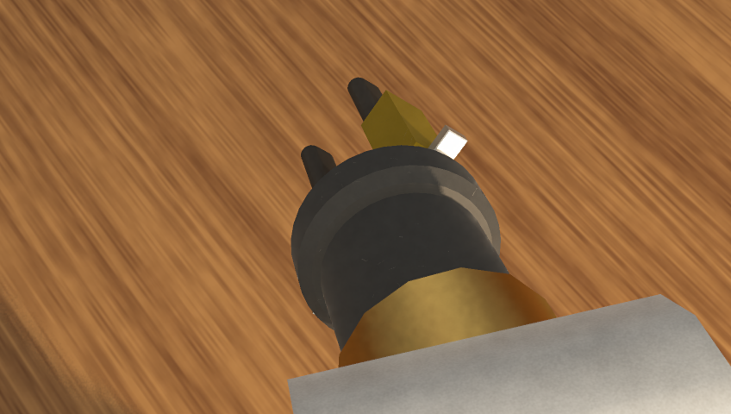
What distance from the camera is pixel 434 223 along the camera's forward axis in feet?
1.253

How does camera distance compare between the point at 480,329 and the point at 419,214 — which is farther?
the point at 419,214

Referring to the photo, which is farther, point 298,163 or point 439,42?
point 439,42

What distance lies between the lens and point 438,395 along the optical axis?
276 millimetres

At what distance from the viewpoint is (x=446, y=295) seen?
1.094 ft

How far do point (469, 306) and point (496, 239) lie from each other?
105 mm

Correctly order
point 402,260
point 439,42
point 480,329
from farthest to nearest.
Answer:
point 439,42
point 402,260
point 480,329

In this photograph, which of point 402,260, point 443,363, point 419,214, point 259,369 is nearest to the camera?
point 443,363

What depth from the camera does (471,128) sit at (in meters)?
0.830

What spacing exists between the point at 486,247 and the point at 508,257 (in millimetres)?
398

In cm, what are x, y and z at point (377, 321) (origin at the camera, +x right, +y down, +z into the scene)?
(0.4, 3.7, 33.9)

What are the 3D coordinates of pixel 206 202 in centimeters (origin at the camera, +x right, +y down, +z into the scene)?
(-12.2, -0.4, 80.2)

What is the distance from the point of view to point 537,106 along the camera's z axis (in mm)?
840

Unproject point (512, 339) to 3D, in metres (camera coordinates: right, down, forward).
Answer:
(0.042, 0.038, 0.298)

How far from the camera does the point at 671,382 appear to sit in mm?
271

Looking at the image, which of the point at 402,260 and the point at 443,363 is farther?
the point at 402,260

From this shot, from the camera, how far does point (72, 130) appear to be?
83.5 centimetres

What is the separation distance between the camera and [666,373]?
0.274 metres

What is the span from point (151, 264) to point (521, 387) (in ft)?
1.773

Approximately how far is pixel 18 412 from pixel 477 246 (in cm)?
46.4

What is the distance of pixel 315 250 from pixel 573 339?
14.4cm

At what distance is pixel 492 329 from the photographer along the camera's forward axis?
1.036 feet

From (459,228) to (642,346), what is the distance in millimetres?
113
